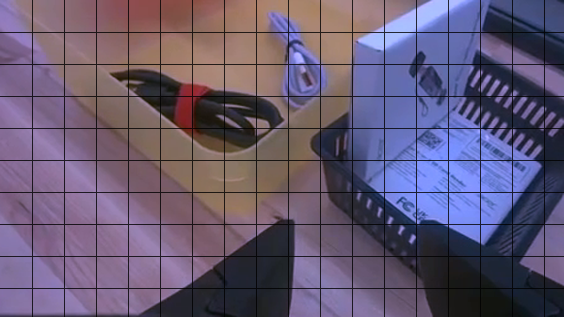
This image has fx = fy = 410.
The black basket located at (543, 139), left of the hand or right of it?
right
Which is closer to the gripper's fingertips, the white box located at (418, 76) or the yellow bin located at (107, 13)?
white box
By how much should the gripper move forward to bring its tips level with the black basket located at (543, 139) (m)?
0.167
